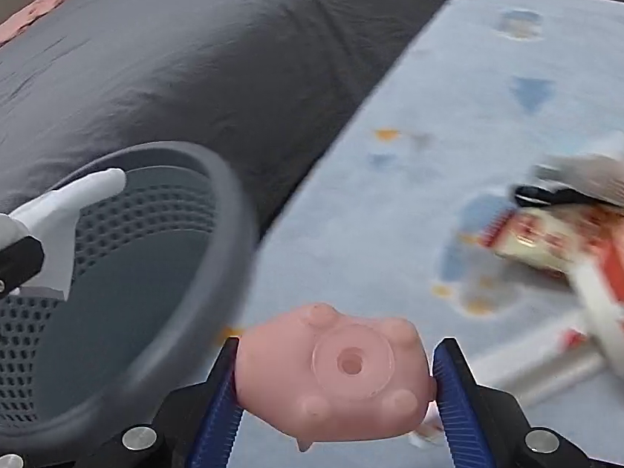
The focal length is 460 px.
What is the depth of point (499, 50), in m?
0.367
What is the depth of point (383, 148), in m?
0.303
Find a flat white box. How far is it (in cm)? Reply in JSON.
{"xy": [531, 358], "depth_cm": 17.1}
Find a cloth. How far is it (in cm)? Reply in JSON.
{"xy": [56, 217], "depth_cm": 18.3}
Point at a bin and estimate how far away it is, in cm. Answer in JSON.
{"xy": [219, 261], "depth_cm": 23.7}
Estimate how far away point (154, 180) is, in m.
0.366
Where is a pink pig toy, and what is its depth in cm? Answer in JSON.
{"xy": [338, 380], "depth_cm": 9.7}
